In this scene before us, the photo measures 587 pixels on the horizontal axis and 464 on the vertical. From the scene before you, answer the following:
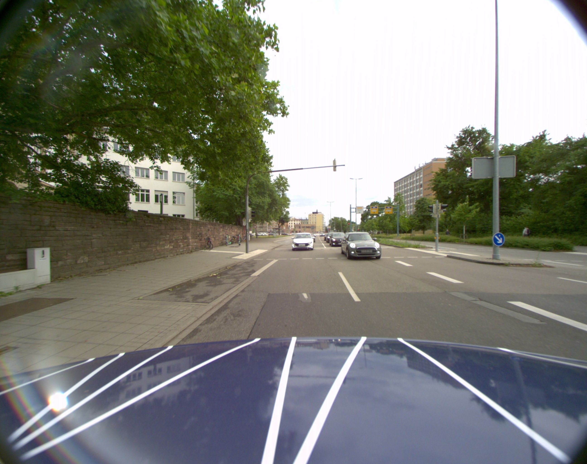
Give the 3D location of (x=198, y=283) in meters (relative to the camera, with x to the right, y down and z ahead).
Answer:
(-3.25, 1.65, 6.98)

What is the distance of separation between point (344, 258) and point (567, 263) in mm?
10692

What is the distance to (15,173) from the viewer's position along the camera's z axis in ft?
32.8

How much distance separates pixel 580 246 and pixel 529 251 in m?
7.24

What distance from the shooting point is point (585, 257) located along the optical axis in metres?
12.8

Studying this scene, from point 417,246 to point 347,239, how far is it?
823cm

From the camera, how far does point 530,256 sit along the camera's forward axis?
1307cm

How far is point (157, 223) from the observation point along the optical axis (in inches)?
414

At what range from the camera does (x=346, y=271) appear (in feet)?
27.3

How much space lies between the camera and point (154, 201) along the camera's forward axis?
100ft

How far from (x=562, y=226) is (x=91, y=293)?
36.0 metres

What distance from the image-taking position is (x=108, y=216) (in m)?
7.58

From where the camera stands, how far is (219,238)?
19.8 metres

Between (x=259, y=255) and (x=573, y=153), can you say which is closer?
(x=259, y=255)

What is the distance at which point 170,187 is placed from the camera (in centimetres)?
3212

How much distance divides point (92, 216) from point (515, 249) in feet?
94.3

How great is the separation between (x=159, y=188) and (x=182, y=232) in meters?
23.2

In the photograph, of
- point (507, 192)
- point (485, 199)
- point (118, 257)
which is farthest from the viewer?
point (485, 199)

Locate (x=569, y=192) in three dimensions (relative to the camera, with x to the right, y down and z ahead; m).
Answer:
(26.45, -4.04, 19.84)

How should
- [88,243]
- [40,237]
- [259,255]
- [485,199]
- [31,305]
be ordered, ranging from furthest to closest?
[485,199] > [259,255] > [88,243] > [40,237] > [31,305]

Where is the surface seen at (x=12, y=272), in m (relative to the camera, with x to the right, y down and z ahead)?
(-6.90, 0.94, 5.05)

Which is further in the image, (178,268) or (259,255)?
(259,255)

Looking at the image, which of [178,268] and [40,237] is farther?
[178,268]
